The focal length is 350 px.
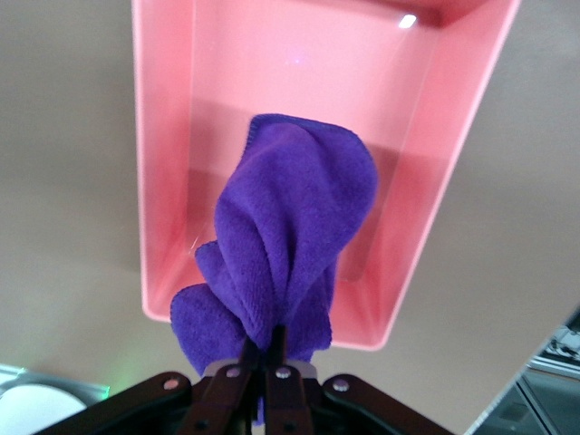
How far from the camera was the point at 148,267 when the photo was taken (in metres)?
0.317

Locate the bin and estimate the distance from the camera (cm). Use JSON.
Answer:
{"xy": [163, 180], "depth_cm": 31.2}

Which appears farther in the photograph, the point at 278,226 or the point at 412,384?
the point at 412,384

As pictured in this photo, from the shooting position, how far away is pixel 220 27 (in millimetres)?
310

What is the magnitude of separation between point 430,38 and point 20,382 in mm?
719

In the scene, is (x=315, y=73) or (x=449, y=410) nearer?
(x=315, y=73)

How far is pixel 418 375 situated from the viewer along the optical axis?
1.678 feet

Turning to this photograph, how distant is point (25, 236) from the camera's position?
420 mm

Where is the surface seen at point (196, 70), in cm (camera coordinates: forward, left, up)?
(32.6, 9.0, 13.9)

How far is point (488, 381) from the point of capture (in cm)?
51.3

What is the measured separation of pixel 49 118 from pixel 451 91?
0.384 meters

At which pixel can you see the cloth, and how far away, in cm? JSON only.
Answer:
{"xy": [291, 236], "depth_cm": 14.9}

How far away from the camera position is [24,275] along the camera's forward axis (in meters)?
0.447

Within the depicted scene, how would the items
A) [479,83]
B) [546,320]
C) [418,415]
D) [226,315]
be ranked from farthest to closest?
1. [546,320]
2. [479,83]
3. [226,315]
4. [418,415]

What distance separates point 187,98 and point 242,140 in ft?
0.214

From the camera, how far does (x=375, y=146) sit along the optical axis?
35.9 cm

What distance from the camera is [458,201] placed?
38.5 centimetres

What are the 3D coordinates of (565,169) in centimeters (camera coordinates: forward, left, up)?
(36.6, -28.7, 5.3)

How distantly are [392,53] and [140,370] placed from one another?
535mm
